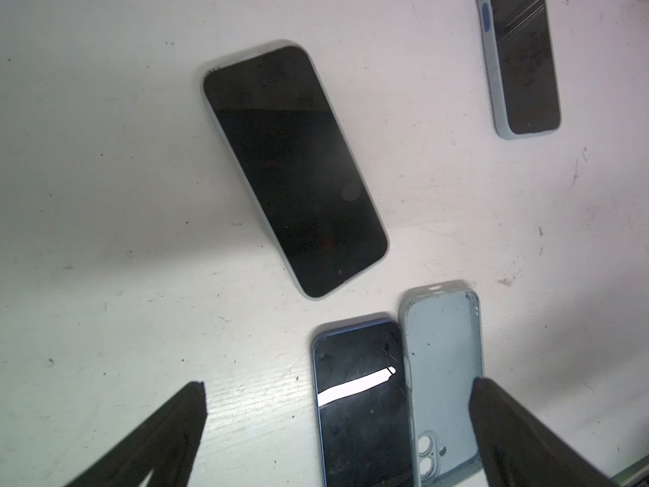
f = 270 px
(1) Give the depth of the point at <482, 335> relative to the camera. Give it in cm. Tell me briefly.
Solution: I'd say 23.8 centimetres.
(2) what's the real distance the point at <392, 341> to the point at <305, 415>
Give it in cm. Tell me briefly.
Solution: My estimate is 8.0 centimetres.
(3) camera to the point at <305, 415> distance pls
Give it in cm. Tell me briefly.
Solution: About 19.7 centimetres from the camera.
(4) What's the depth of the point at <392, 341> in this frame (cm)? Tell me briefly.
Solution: Maybe 20.8 centimetres.
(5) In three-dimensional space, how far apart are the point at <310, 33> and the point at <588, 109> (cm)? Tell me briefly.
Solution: Estimated: 30.0 centimetres.
